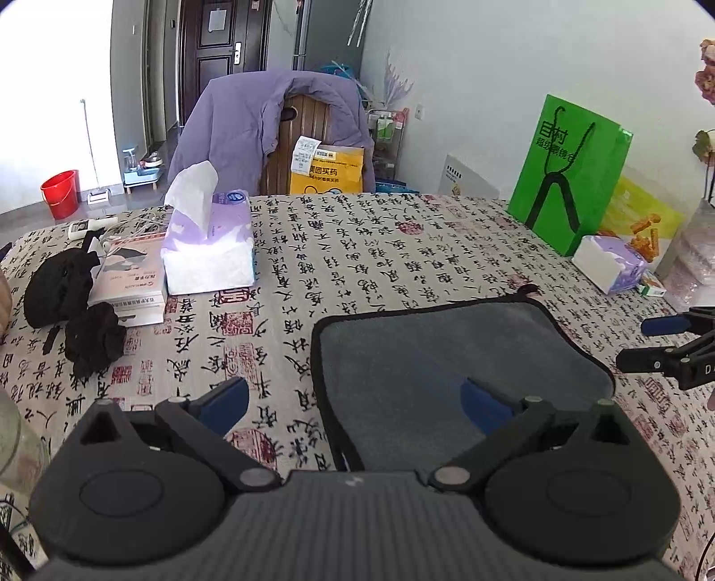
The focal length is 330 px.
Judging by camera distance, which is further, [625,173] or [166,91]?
[166,91]

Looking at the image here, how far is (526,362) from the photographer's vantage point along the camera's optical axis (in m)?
0.316

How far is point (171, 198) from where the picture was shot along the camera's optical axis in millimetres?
282

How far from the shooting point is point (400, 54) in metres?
1.789

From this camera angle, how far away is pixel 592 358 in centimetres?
30.1

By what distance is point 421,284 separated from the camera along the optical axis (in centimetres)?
41.3

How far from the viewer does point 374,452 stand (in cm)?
21.1

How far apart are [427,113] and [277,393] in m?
1.804

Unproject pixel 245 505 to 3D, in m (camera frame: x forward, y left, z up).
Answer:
(0.049, 0.019, -0.037)

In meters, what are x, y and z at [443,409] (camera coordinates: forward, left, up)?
(0.267, -0.075, -0.095)

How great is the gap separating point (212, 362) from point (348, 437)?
0.148m

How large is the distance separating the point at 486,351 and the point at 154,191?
2654mm

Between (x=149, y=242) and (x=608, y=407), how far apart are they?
471 millimetres

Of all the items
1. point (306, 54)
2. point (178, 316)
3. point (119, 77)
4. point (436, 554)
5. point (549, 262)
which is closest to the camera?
point (436, 554)

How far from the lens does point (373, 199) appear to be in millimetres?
588

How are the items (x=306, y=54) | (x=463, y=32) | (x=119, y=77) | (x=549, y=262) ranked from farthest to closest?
(x=306, y=54), (x=119, y=77), (x=463, y=32), (x=549, y=262)

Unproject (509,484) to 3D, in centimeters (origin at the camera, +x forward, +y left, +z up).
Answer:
(5.2, -3.0, -3.6)

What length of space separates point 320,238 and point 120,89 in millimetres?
2677

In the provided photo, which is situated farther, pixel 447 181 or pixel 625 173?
pixel 447 181

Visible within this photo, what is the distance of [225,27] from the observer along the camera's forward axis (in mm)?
3035

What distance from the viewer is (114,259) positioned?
0.341m

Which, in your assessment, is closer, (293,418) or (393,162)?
(293,418)

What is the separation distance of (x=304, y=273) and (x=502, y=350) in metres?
0.244
